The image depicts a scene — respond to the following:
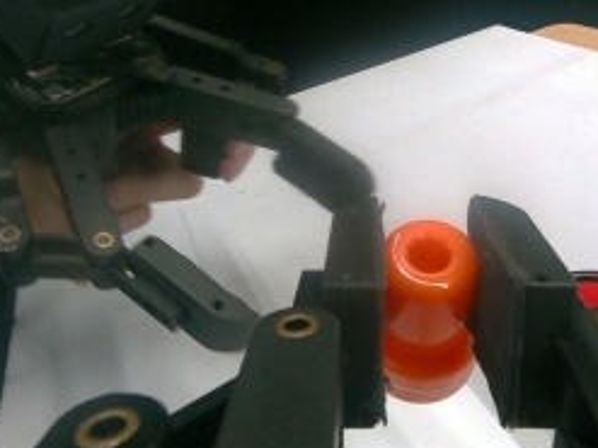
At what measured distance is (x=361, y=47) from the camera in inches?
27.24

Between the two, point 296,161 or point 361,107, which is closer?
point 296,161

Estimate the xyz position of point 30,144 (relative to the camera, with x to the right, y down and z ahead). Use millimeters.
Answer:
(-77, -24, 166)

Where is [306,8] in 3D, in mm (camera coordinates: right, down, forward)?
(10, -262, 637)

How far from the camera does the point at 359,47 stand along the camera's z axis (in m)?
0.69

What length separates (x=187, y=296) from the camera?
15.2cm

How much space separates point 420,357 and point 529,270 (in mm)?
29

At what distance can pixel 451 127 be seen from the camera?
1.295ft

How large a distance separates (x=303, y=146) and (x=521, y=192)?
0.18 m

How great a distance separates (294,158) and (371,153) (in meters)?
0.21

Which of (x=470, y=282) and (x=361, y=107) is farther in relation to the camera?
(x=361, y=107)

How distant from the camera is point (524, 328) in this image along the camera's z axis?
2.78 inches

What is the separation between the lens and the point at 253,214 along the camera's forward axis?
1.172ft

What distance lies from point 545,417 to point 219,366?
0.20 meters

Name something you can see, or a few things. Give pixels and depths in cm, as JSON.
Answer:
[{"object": "orange stamp", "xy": [427, 296], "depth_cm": 8.8}]

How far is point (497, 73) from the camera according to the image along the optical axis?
45.8 cm

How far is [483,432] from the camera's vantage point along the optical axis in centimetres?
19.0

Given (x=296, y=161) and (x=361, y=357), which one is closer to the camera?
(x=361, y=357)
